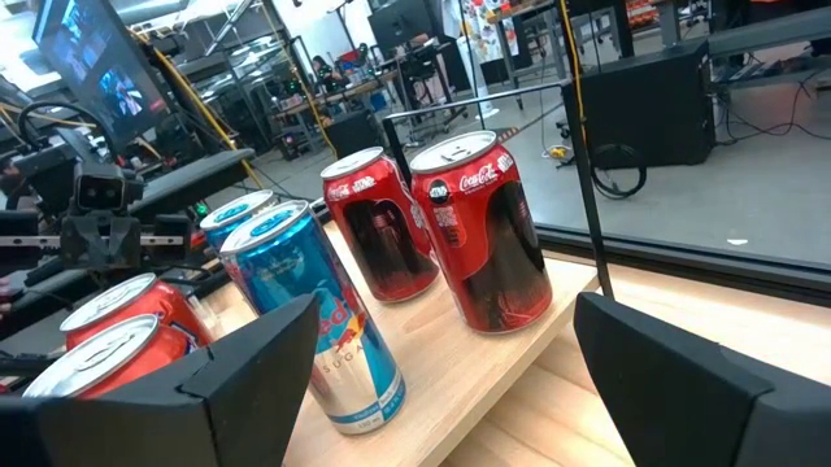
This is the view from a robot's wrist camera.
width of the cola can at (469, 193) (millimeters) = 61
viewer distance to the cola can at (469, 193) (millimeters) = 234
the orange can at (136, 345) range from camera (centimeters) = 18
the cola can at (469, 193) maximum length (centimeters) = 13
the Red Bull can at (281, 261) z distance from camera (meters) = 0.21
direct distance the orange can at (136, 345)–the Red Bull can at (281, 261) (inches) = 3
